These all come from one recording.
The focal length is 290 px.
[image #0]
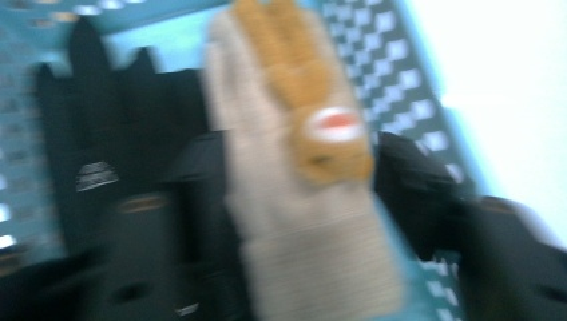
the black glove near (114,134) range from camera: 0.157 m
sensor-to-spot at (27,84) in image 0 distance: 0.172 m
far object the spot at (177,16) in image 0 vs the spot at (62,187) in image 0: The spot at (177,16) in image 0
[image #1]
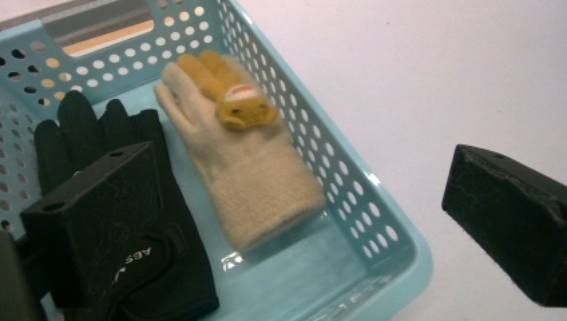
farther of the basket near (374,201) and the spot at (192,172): The spot at (192,172)
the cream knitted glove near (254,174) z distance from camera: 0.198 m
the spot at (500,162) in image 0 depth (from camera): 0.195 m
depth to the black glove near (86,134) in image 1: 0.233 m
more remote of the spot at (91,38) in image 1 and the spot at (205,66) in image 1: The spot at (91,38) in image 1
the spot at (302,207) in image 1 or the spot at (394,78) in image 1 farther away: The spot at (394,78) in image 1
